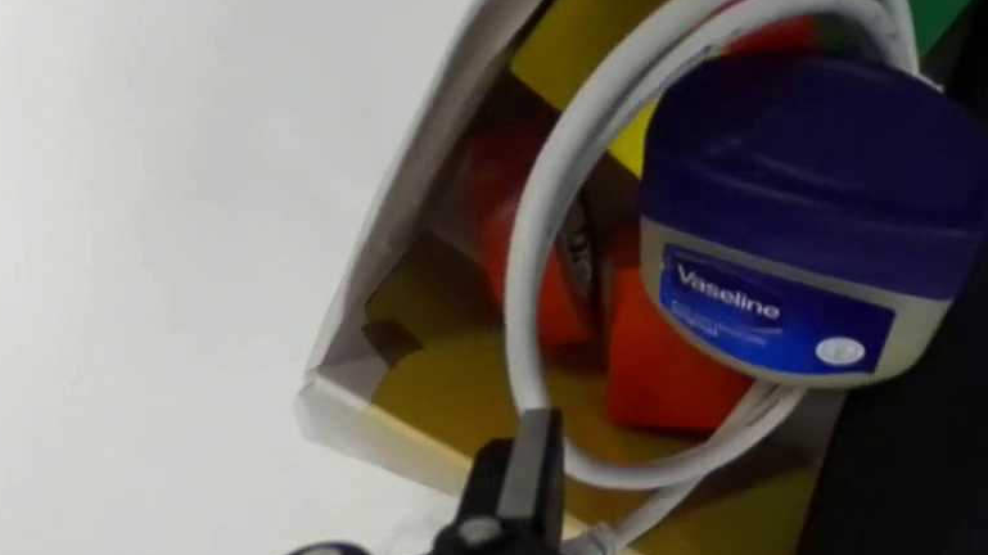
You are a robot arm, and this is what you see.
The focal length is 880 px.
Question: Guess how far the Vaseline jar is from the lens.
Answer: 0.166 metres

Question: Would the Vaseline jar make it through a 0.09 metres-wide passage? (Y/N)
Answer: Y

